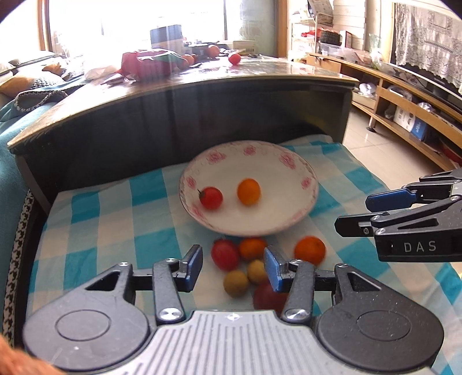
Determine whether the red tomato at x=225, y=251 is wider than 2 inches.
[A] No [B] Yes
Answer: A
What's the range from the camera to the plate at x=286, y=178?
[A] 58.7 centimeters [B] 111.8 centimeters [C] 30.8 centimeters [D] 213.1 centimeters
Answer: C
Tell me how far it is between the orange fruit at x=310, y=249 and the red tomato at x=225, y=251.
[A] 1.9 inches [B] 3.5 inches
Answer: B
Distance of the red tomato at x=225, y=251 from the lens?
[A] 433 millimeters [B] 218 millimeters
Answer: B
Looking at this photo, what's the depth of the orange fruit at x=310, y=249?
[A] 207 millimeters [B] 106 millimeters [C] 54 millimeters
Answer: A
